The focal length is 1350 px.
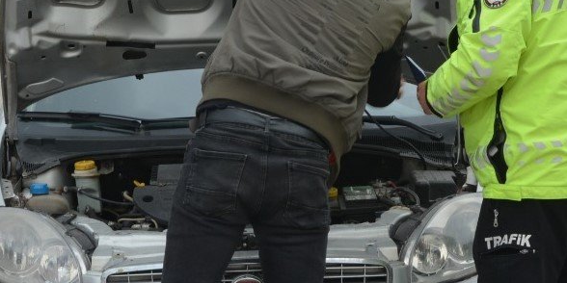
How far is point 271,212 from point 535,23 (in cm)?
88

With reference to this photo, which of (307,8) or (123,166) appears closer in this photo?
(307,8)

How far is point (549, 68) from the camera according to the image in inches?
144

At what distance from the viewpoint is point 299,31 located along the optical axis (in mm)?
3547

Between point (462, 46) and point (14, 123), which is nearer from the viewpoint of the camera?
point (462, 46)

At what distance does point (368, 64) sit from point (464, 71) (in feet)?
0.89

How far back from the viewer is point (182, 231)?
3.57 metres

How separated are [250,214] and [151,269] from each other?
41 cm

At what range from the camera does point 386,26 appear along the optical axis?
145 inches

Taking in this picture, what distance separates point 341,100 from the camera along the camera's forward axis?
3.64 meters

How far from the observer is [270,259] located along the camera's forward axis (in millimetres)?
3629

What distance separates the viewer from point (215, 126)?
3578mm

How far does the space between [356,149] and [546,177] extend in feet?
4.66

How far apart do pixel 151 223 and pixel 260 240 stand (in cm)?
99

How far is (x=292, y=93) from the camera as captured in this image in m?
3.56

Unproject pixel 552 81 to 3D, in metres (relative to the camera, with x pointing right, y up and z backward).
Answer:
(0.73, 0.17, -3.65)

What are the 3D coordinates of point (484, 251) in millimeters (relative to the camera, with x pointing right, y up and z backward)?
(556, -306, -3702)

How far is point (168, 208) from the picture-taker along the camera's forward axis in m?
4.49

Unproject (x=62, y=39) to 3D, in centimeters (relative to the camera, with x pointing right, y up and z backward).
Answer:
(-79, 36, -489)

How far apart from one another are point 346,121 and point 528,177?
20.5 inches

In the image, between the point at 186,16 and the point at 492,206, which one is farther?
the point at 186,16
